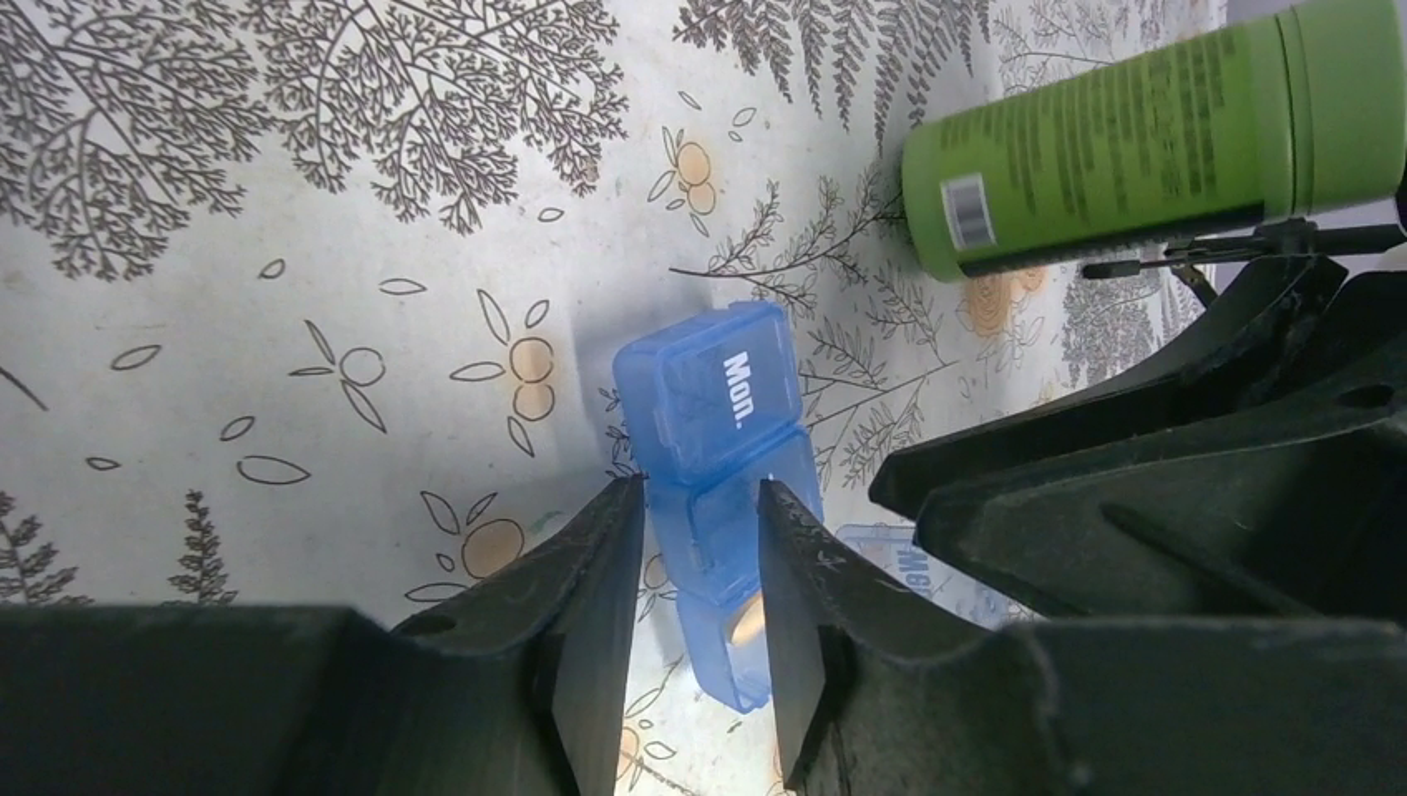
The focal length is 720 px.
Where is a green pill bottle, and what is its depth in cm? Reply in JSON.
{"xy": [1233, 131], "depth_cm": 16.3}
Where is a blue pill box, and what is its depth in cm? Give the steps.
Position in the image: (705, 373)
Edges: (690, 318), (733, 463)
Span in pixels = sqrt((733 - 690)**2 + (463 - 318)**2) = 151 px
Physical span ~ 3.1 cm
Distance = focal length * physical span / span in pixels = 720 * 3.1 / 151 = 14.8 cm
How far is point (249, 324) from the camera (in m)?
0.106
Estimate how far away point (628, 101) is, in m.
0.150
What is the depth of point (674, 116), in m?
0.159
